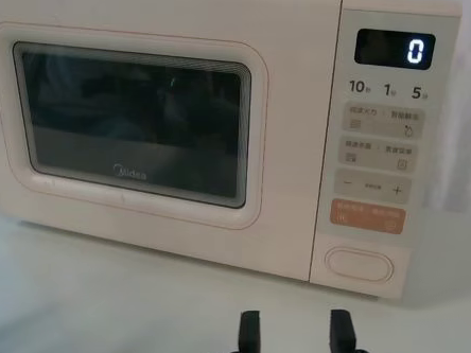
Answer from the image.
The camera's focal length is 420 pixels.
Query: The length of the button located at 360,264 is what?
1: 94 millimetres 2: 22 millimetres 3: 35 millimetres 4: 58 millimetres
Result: 4
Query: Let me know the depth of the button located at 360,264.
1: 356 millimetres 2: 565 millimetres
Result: 1
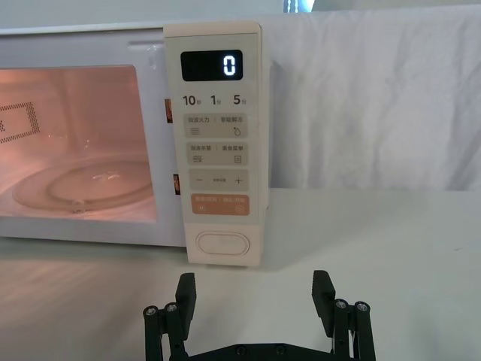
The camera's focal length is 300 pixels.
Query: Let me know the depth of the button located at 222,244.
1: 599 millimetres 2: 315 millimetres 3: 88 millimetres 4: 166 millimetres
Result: 2
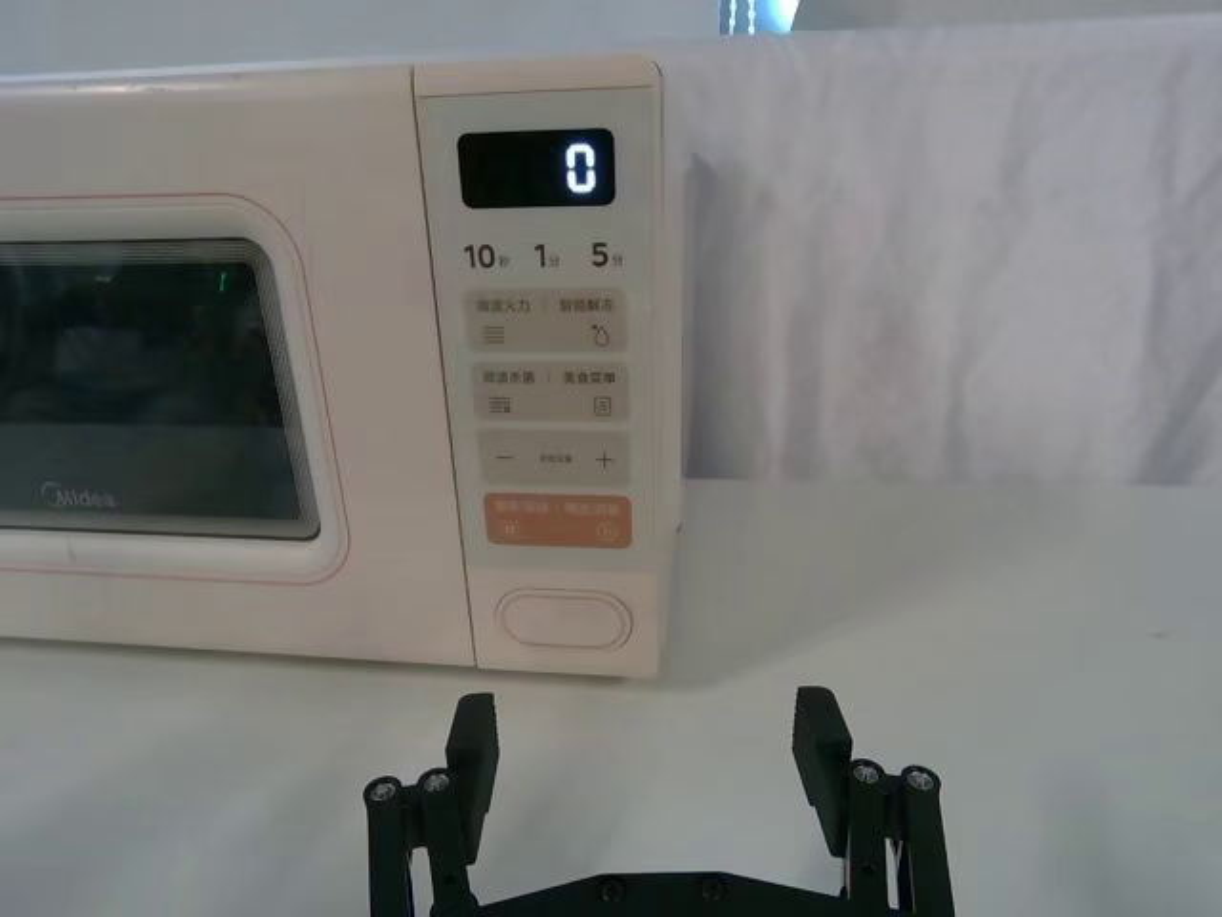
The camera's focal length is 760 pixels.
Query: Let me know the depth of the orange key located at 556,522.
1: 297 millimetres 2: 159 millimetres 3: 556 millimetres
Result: 1
